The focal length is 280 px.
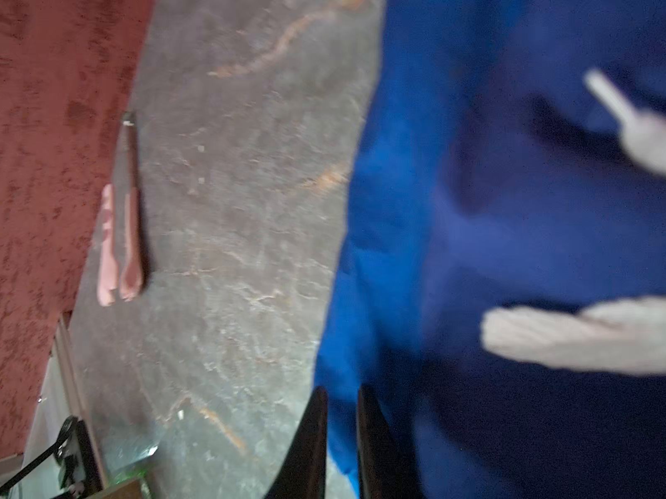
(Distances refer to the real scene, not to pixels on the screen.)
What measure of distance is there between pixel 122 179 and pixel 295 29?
261mm

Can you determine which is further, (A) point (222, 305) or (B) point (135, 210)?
(B) point (135, 210)

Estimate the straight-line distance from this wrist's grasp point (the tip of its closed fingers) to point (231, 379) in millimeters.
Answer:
129

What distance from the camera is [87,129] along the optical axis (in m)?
0.421

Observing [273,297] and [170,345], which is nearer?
[273,297]

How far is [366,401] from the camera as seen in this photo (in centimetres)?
8.4

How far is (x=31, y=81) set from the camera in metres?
0.365

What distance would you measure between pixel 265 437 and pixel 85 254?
50.5cm

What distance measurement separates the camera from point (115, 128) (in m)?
0.445

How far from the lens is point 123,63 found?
0.419 m

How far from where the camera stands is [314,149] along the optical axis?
0.170 metres

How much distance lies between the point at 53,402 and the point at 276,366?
0.506 m

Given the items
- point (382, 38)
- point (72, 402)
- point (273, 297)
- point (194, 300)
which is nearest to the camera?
point (382, 38)

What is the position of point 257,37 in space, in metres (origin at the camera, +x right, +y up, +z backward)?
(-0.058, 0.155, -0.215)

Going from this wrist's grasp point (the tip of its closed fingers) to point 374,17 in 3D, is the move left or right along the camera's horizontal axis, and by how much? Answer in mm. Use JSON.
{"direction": "right", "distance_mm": 23}

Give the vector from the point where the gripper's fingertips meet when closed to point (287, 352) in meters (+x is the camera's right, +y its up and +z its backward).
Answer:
(-0.027, -0.009, -0.073)

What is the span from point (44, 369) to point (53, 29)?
51.7 cm

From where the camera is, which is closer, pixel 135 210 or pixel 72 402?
pixel 135 210

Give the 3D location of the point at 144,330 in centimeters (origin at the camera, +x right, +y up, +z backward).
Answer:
(-19.0, -7.6, -28.6)

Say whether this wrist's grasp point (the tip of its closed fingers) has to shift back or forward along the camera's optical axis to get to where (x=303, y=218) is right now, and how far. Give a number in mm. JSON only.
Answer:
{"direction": "forward", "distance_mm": 75}

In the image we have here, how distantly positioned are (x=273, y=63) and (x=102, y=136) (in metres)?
0.395

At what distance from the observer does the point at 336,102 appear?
163 millimetres

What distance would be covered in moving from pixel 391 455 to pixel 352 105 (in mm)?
151

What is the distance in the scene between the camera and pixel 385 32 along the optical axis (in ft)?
0.473

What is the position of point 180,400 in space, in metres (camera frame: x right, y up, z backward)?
(-0.125, -0.115, -0.234)

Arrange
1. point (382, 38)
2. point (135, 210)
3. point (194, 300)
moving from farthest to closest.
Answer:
point (135, 210)
point (194, 300)
point (382, 38)

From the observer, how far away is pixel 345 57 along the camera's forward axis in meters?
0.162
